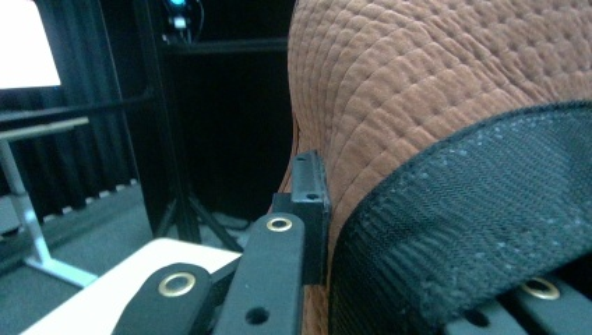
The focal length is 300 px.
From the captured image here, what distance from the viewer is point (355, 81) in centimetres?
9.0

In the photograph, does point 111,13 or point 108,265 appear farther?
point 108,265

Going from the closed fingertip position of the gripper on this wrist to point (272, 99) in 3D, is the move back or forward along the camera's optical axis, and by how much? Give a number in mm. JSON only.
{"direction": "forward", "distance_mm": 1289}

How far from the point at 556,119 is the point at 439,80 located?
0.088 feet

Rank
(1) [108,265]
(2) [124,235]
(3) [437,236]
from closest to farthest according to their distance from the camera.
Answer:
(3) [437,236] < (1) [108,265] < (2) [124,235]

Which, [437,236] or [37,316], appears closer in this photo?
[437,236]

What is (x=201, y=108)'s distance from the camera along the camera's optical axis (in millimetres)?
1476

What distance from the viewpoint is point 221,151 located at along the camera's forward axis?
1558mm

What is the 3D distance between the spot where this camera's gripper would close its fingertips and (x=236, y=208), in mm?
1642

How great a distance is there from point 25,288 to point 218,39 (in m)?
1.398

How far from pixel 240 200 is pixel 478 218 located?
165.8cm

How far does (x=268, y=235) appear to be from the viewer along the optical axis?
71 millimetres

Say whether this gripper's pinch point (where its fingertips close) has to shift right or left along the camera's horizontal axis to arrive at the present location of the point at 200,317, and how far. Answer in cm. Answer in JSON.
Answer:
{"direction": "left", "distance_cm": 2.7}

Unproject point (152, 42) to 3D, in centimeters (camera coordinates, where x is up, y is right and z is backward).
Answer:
(50.4, -57.7, -121.1)

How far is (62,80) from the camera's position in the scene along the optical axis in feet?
6.180

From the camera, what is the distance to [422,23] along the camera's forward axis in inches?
3.38

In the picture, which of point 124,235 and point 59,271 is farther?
point 124,235

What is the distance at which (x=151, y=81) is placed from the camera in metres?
1.278

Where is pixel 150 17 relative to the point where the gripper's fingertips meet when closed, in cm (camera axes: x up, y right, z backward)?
(59.9, -58.4, -106.8)

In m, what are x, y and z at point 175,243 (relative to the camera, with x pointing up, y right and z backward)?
(-0.146, -0.233, -0.581)

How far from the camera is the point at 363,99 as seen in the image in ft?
0.285

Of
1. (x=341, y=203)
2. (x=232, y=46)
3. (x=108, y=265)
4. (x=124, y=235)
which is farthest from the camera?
(x=124, y=235)

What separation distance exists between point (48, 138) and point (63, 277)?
96.2cm

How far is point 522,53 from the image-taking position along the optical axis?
0.265ft

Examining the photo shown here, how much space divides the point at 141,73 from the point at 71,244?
105.5 cm

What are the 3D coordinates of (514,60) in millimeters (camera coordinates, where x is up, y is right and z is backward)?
(29, 59, -81)

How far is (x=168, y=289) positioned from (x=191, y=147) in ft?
5.209
